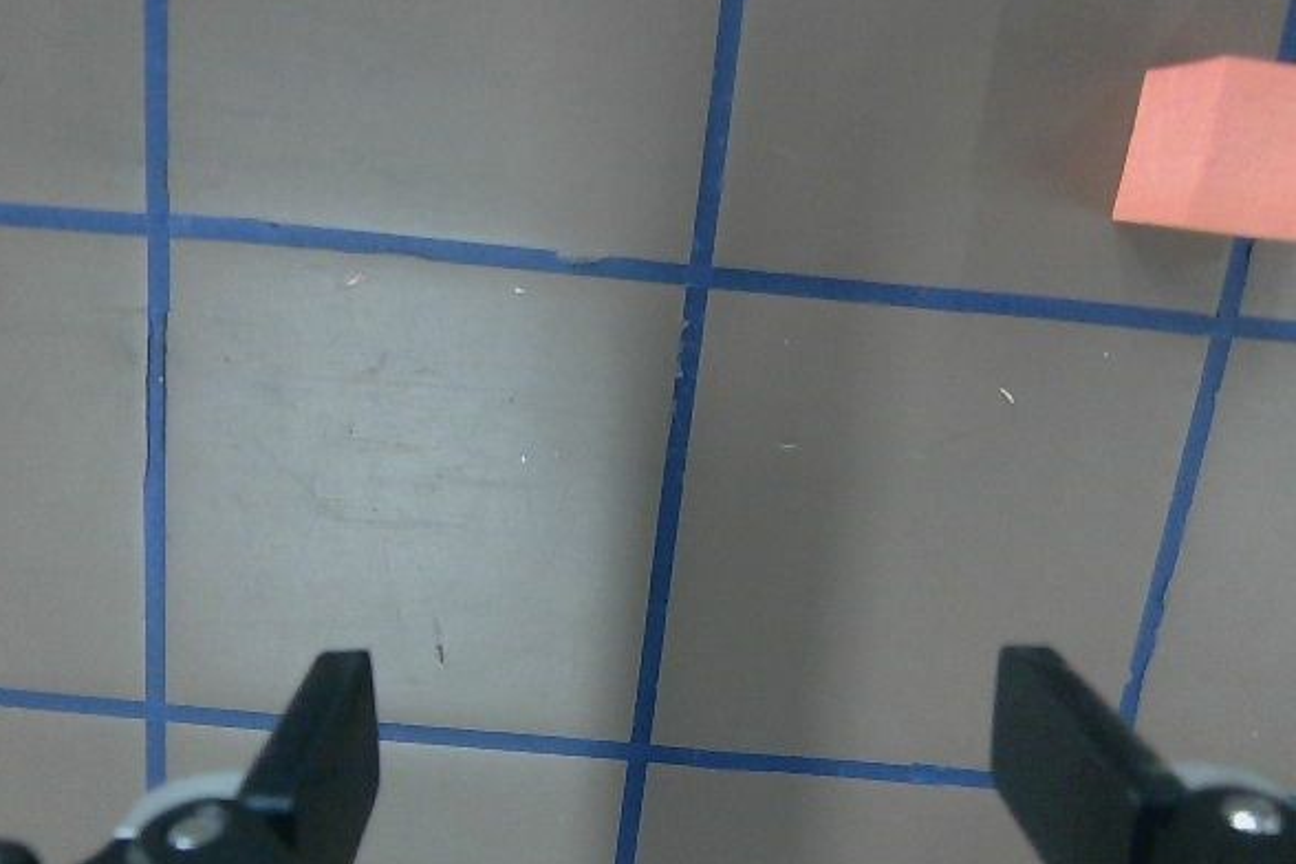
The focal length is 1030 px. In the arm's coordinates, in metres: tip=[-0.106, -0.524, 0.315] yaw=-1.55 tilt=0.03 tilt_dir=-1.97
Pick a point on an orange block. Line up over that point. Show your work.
Orange block: at (1211, 164)
Spot straight below the gripper: (631, 355)
Error right in the picture ≈ 0.220 m
Error up in the picture ≈ 0.077 m
Picture right, in the arm's axes = (cos(yaw), sin(yaw)) = (cos(-1.55), sin(-1.55)) = (0.021, -1.000)
Picture up, in the arm's axes = (-sin(yaw), cos(yaw)) = (1.000, 0.021)
Move = error right × picture right + error up × picture up = 0.220 × (0.021, -1.000) + 0.077 × (1.000, 0.021) = (0.082, -0.218) m
Target = tip + move = (-0.106, -0.524) + (0.082, -0.218) = (-0.024, -0.742) m
Distance to move = √(0.082² + (-0.218)²) = 0.233 m
Lined up already (within 0.02 m)? 0.233 ≥ 0.02, so no
